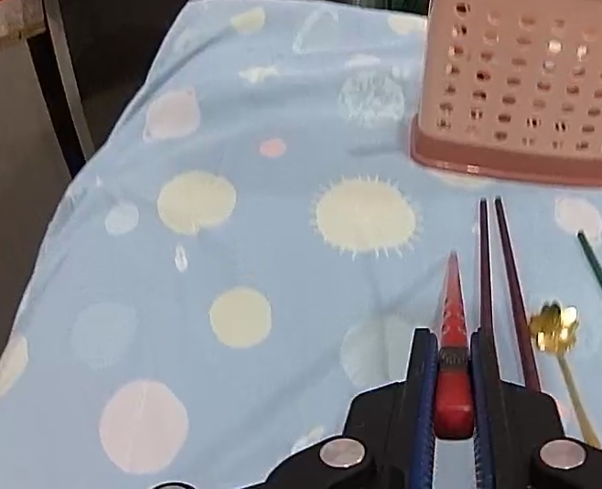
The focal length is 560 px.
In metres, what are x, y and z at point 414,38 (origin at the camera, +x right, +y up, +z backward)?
(0.098, 0.186, -0.478)

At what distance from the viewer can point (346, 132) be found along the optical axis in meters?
0.401

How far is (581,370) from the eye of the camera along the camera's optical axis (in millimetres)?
265

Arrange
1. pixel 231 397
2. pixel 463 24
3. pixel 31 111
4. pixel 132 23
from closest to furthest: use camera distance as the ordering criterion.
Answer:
1. pixel 231 397
2. pixel 463 24
3. pixel 31 111
4. pixel 132 23

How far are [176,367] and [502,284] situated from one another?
18.5cm

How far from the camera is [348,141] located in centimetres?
39.4

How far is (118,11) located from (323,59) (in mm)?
442

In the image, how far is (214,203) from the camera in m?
0.357

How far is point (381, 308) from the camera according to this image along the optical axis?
301 millimetres

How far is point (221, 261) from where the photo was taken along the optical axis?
1.067 feet

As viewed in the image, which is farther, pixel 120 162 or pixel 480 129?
pixel 120 162

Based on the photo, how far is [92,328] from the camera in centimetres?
29.7

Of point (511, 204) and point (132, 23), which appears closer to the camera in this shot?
point (511, 204)

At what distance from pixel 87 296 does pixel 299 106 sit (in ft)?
0.697

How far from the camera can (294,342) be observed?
28.9 centimetres

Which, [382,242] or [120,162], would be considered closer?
[382,242]

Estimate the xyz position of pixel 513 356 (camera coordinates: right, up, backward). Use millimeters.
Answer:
(109, -60, -276)

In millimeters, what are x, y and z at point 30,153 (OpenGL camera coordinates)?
(-374, 111, -697)

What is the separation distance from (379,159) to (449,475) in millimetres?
219

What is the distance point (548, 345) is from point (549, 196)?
12.0 cm

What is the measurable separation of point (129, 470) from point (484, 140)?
28.8cm

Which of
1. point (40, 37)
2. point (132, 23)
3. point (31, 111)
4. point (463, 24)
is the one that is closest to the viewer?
point (463, 24)

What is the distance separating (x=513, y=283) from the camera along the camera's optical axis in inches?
11.90
